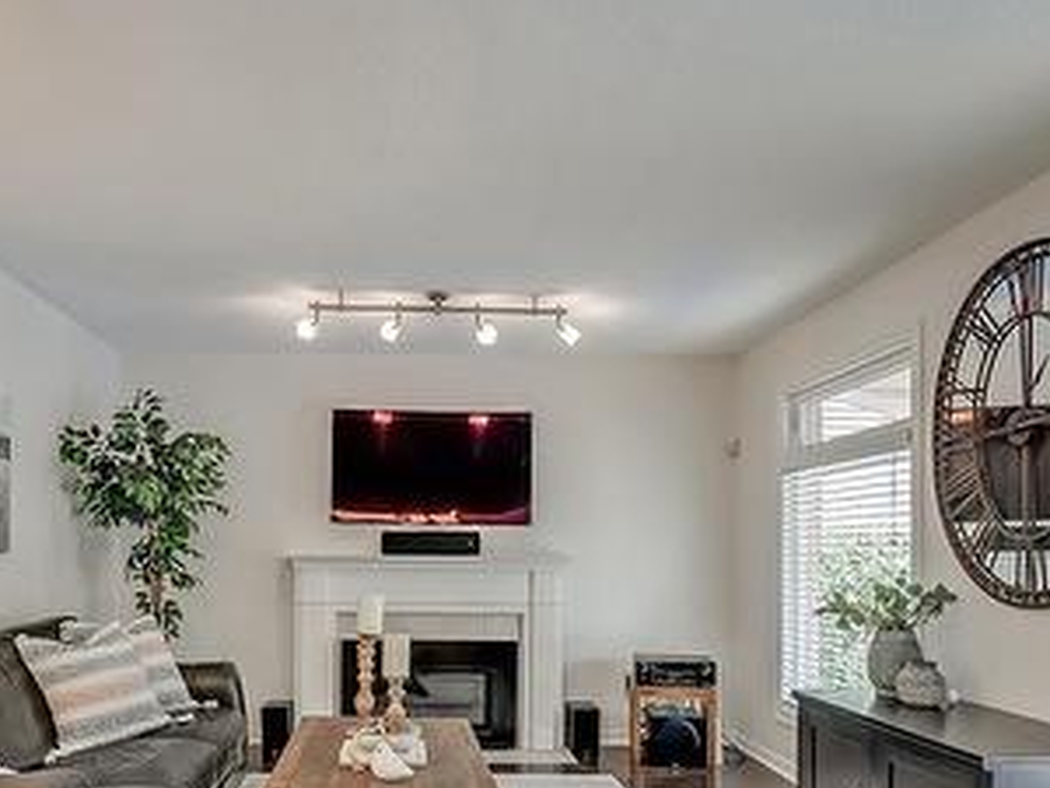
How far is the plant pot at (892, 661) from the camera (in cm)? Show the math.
Endpoints: (890, 628), (890, 697)
True size ≈ 25.6 cm
Size in pixels = 697 - 628 = 69 px
Focal length ≈ 1030 px
Distance = focal length × true size / size in pixels = 1030 × 25.6 / 69 = 382.1 cm
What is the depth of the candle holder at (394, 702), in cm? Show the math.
Endpoints: (396, 676), (396, 735)
True size ≈ 21.1 cm
Size in pixels = 735 - 676 = 59 px
Distance = focal length × true size / size in pixels = 1030 × 21.1 / 59 = 368.4 cm
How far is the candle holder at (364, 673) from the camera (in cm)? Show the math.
Endpoints: (367, 634), (364, 722)
True size ≈ 32.0 cm
Size in pixels = √((367 - 364)² + (722 - 634)²) = 88 px
Distance = focal length × true size / size in pixels = 1030 × 32.0 / 88 = 374.5 cm
